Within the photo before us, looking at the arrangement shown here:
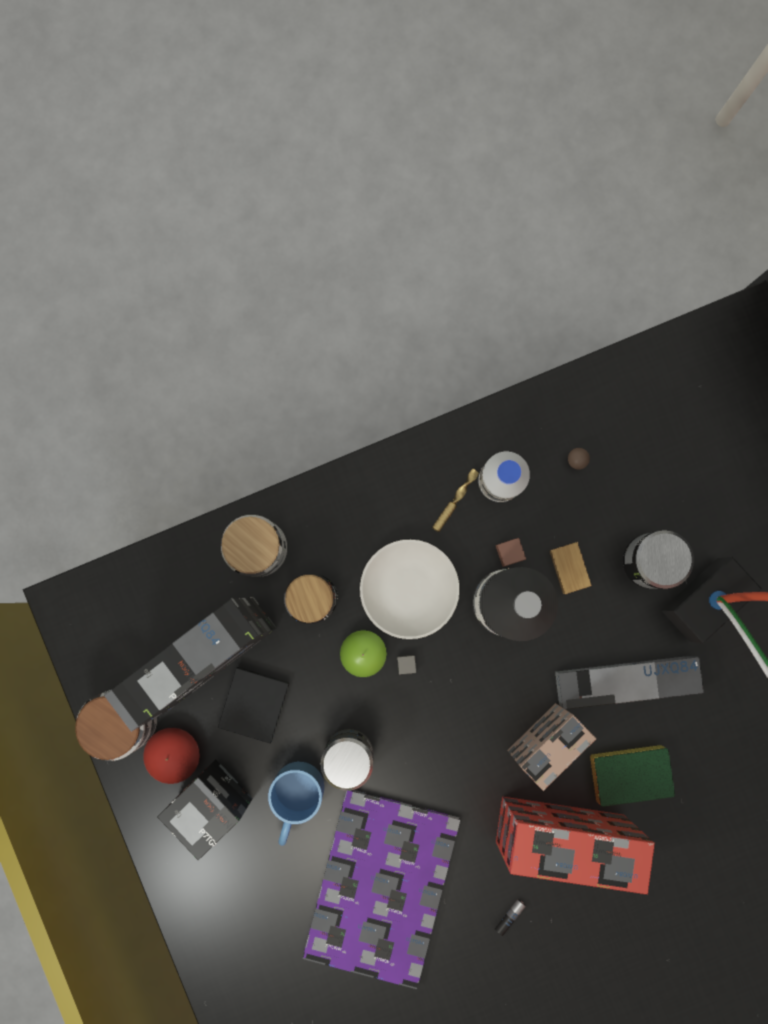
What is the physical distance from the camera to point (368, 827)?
6.191ft

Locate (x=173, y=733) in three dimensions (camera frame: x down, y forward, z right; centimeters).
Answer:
(29.0, 186.4, -27.5)

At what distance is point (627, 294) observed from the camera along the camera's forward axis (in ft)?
8.78

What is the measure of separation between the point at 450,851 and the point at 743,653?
18.72 inches

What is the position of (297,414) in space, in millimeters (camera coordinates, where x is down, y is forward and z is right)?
(-182, 2663, -162)

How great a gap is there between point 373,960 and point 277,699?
1.199ft

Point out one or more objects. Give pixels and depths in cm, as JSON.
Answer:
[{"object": "bowl", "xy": [409, 589], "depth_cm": 192.3}, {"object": "box", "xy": [574, 845], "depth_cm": 169.4}]

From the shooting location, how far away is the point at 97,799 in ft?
7.16

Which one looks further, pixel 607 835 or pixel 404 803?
pixel 404 803

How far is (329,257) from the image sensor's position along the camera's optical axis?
8.790 feet

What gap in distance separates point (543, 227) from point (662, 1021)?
1.45 metres

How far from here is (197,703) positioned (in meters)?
1.92

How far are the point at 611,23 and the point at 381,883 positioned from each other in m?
1.70

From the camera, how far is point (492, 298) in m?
2.68

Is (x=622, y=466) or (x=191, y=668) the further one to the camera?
(x=622, y=466)

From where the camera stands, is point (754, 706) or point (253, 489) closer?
point (754, 706)

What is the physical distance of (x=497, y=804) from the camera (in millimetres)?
1912

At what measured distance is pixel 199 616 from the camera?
1924 mm
